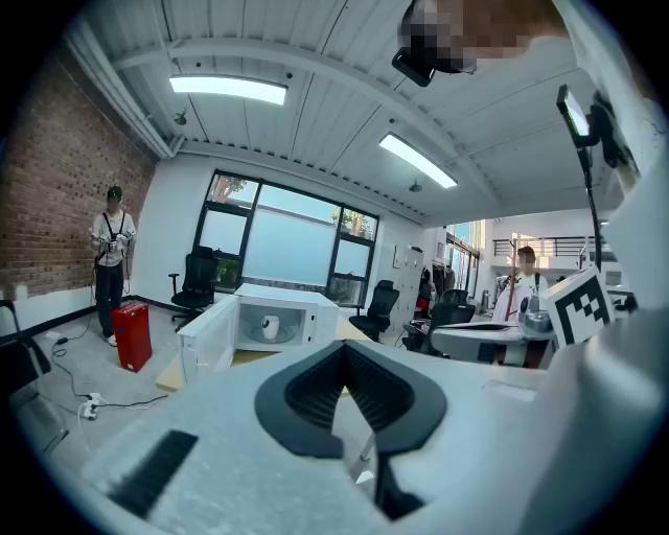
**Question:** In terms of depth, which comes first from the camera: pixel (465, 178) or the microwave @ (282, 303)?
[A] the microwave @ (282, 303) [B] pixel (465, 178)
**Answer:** A

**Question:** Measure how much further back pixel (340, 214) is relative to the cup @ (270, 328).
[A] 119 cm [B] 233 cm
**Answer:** B

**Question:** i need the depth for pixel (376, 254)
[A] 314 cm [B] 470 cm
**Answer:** A

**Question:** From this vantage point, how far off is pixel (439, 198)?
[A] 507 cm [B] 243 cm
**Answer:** B

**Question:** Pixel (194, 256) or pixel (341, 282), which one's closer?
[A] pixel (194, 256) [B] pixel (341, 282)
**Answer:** A

